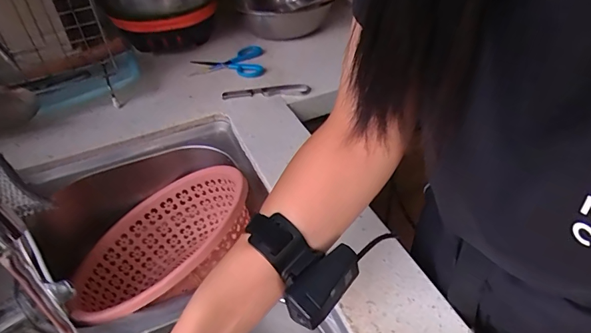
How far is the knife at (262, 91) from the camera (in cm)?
77.7
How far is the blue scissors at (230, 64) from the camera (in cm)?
86.9
